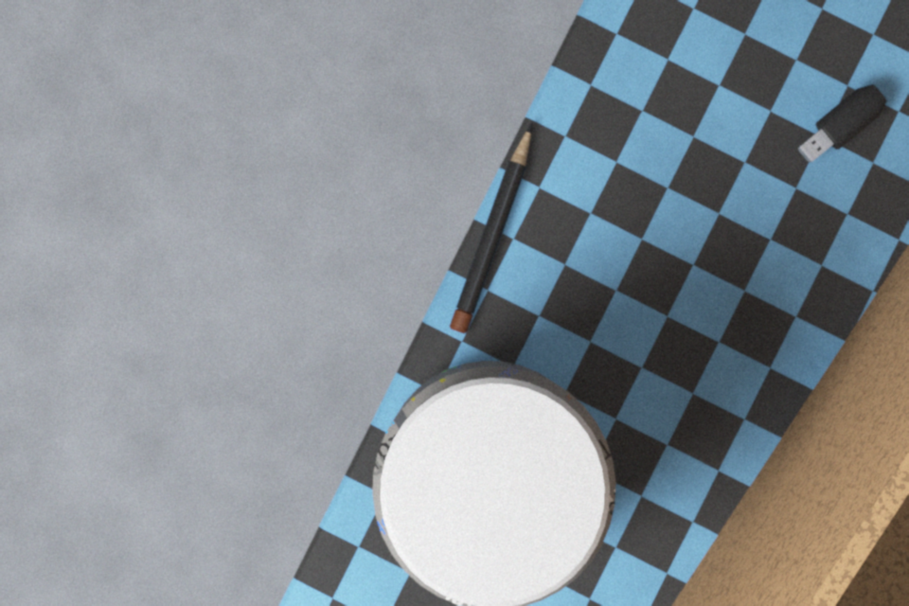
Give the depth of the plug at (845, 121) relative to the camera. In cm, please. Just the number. 86.5
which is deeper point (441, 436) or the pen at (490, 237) pen at (490, 237)
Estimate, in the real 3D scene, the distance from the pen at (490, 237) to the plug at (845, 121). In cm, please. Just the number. 15.4
